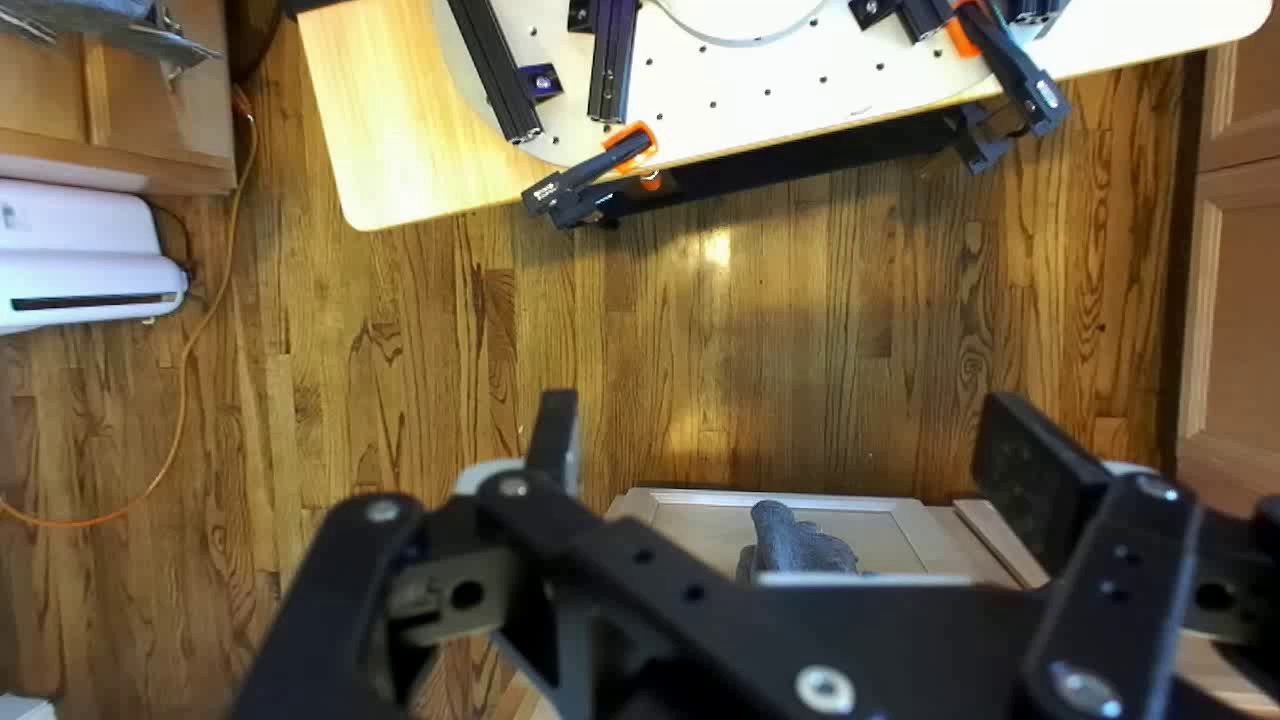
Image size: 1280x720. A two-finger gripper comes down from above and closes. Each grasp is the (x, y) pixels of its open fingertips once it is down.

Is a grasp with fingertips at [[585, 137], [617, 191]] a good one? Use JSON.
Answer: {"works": true}

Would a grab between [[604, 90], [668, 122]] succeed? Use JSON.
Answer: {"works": false, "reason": "misses"}

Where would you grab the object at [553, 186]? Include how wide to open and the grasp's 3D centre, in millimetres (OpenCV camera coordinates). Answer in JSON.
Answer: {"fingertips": [[583, 149], [608, 193]], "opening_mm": 38, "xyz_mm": [-36, -145, 557]}

